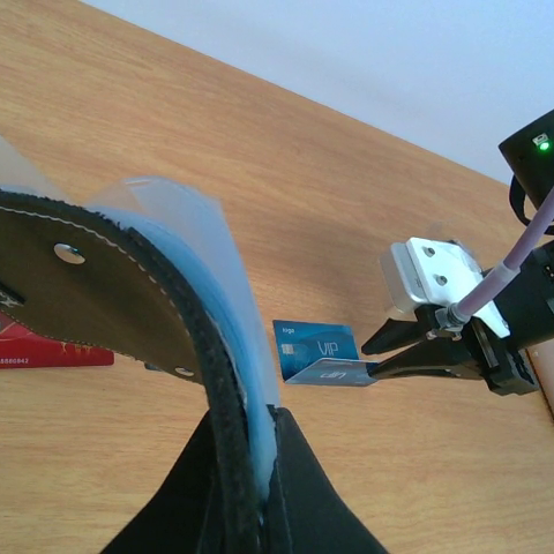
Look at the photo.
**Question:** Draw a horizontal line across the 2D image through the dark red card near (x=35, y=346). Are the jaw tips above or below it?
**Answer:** below

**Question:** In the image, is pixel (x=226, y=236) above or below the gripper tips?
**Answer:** above

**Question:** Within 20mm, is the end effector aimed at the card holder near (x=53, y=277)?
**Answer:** no

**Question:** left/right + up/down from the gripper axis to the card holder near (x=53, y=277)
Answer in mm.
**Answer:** 49 left, 21 up

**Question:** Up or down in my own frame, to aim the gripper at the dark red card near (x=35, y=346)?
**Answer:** down

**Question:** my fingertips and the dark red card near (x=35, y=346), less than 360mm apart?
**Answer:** yes

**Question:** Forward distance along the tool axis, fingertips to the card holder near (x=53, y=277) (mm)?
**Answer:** 30

